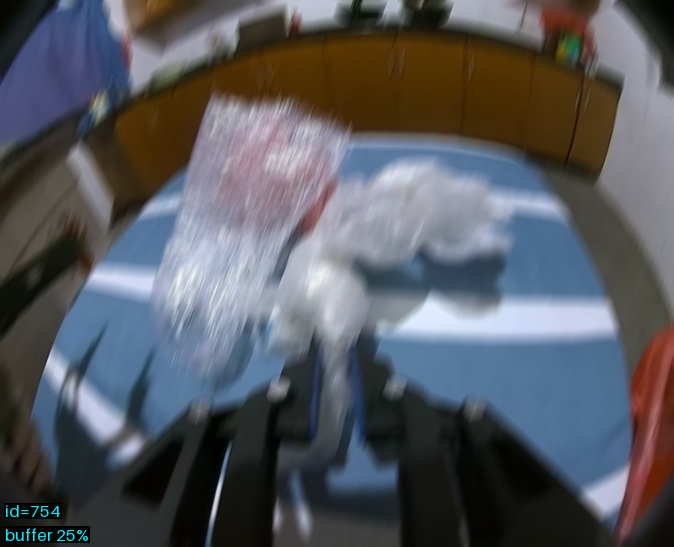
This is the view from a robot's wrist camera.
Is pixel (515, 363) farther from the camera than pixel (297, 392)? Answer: yes
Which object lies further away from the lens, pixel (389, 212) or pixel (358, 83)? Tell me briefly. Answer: Pixel (358, 83) is the more distant one.
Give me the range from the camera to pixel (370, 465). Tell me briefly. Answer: Its depth is about 9.8 centimetres.
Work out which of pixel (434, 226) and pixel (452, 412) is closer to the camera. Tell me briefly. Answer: Pretty sure it's pixel (452, 412).
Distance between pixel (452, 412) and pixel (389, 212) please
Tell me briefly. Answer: Roughly 8.4 centimetres in a straight line.
